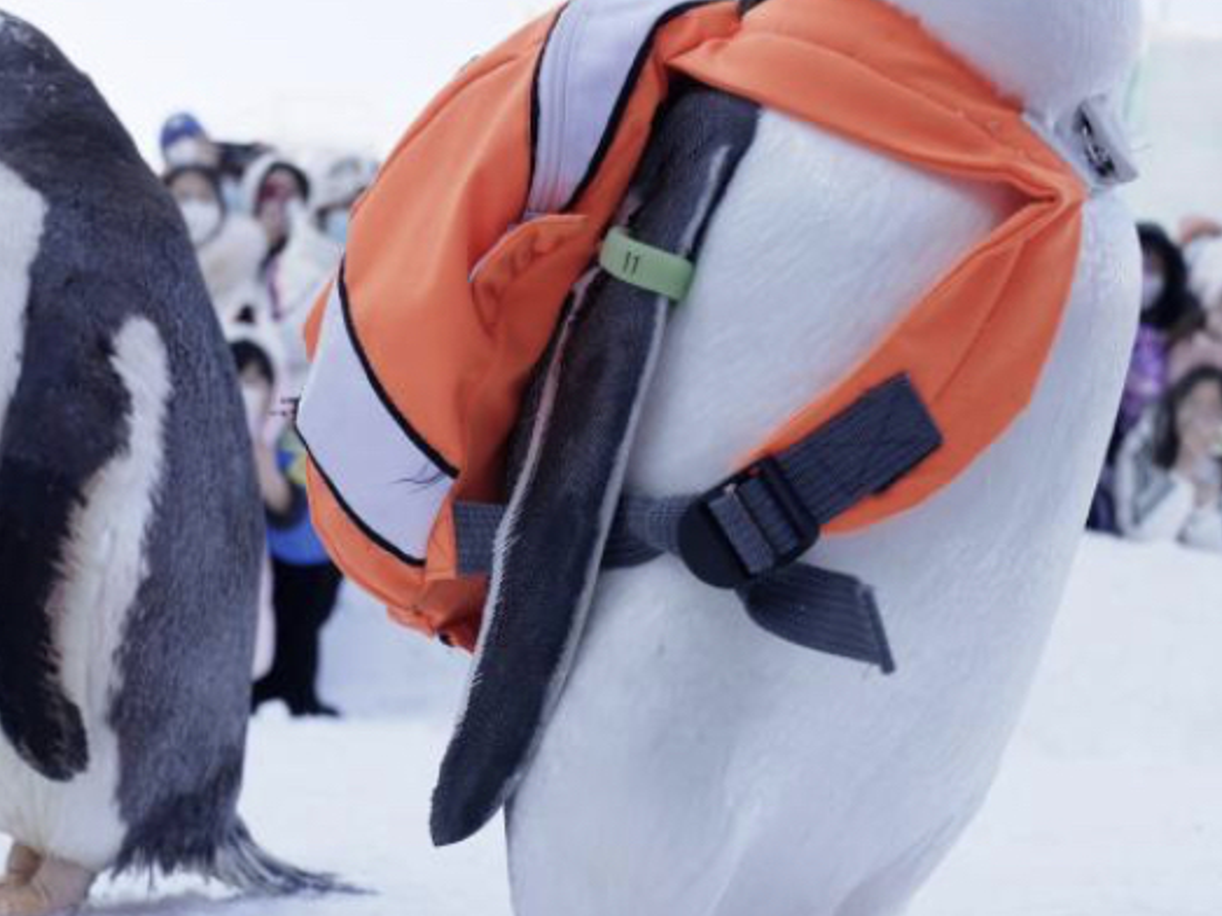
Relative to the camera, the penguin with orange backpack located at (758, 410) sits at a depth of 1.33 m.
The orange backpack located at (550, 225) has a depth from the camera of 1.37 m.
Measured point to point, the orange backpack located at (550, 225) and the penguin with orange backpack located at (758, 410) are 0.12 m apart.
